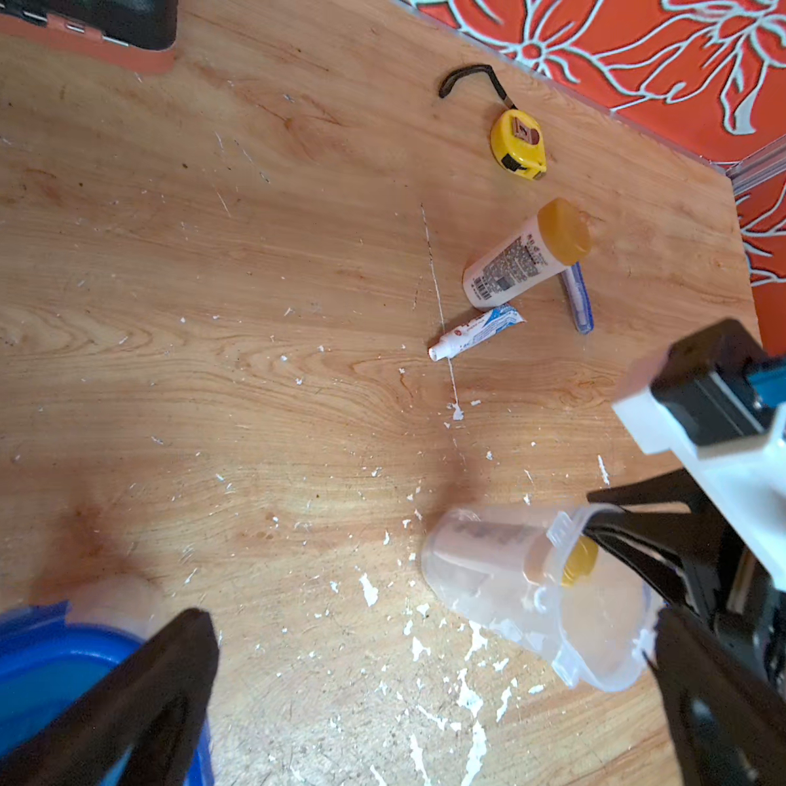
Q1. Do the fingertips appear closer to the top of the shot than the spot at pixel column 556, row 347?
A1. No.

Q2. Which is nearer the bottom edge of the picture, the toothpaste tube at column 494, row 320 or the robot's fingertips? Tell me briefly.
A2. The robot's fingertips are closer to the bottom edge than the toothpaste tube at column 494, row 320.

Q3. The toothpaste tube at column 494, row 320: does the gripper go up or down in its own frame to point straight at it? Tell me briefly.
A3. Shift down.

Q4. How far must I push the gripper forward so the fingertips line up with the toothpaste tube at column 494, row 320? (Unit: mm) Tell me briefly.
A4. Approx. 297 millimetres.

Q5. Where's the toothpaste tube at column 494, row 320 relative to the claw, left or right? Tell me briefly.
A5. Right.

